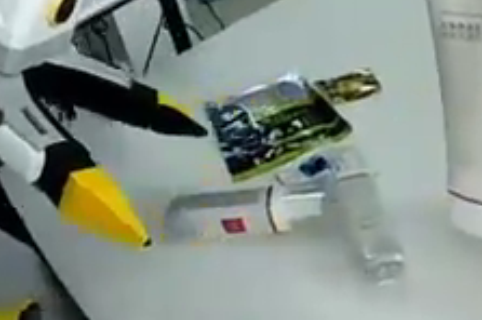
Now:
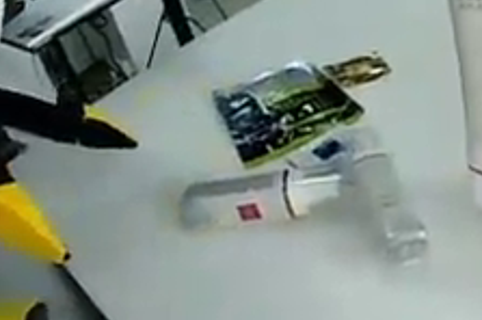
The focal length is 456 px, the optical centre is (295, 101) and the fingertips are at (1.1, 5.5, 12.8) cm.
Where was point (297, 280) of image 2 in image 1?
[279, 295]
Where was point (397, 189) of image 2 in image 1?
[378, 210]
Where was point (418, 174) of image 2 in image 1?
[400, 195]
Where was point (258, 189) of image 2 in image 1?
[243, 203]
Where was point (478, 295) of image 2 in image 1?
[457, 316]
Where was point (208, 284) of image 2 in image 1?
[193, 295]
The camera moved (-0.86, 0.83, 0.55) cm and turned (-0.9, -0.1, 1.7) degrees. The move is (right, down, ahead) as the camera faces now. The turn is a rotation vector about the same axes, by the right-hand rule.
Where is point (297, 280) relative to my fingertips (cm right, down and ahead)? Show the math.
Match in image 1: (279, 295)
Lens distortion: too large to triangulate
Depth by eye ≈ 26.6 cm
Right of the camera ≈ 0.1 cm
Down from the camera ≈ 11.0 cm
Offset = (right, down, depth) − fingertips = (0.1, 11.0, 26.6) − (1.1, 5.5, 12.8) = (-1.0, 5.5, 13.8) cm
Would the fingertips close on that exact spot? no
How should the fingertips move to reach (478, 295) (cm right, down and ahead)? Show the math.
Match in image 1: (457, 316)
Lens distortion: too large to triangulate
Depth by eye ≈ 22.1 cm
Right of the camera ≈ 10.1 cm
Down from the camera ≈ 10.7 cm
Offset = (right, down, depth) − fingertips = (10.1, 10.7, 22.1) − (1.1, 5.5, 12.8) = (9.0, 5.2, 9.3) cm
Would the fingertips close on that exact spot? no
